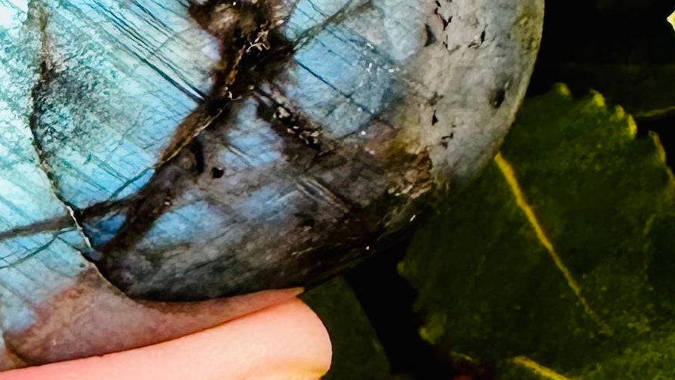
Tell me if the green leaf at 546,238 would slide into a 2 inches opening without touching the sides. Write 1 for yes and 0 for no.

1

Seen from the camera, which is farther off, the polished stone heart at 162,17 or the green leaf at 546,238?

the green leaf

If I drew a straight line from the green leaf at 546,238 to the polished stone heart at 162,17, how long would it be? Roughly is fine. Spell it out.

two inches

